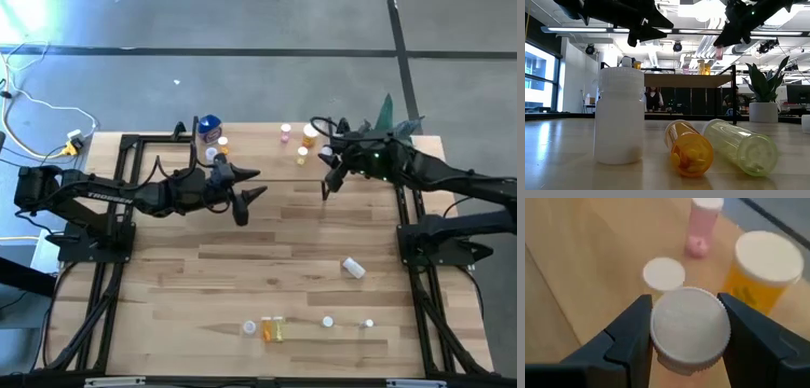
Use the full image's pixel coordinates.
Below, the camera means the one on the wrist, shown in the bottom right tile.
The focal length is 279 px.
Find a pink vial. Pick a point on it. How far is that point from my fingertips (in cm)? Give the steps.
Where the fingertips would meet: at (688, 305), depth ≈ 10.9 cm
Pink vial: at (704, 223), depth ≈ 23.4 cm
Forward = object depth − fingertip depth = 23.4 − 10.9 = 12.5 cm
Right of the fingertips ≈ 2.6 cm
Down from the fingertips ≈ -4.7 cm
Distance = √(forward² + right² + down²) = √(12.5² + 2.6² + (-4.7)²) = 13.6 cm
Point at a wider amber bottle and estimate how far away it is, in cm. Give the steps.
Pixel: (764, 274)
Edges: (734, 253), (789, 285)
Apparent span = √((789 − 734)² + (285 − 253)²) = 64 px
True span ≈ 3.8 cm
Distance = focal length × true span / apparent span = 279 × 3.8 / 64 = 16.6 cm
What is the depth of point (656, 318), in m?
0.089
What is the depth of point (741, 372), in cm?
7.9
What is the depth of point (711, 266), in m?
0.261
